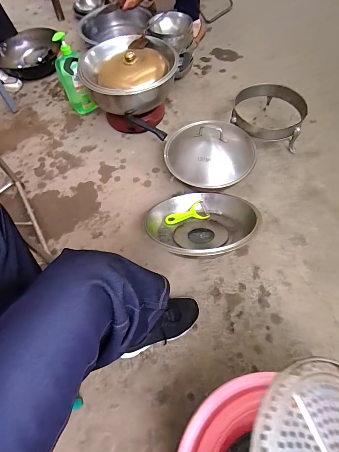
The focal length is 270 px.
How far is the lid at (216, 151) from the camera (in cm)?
90.5
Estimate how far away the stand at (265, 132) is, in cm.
101.6
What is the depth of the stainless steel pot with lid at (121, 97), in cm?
101.3
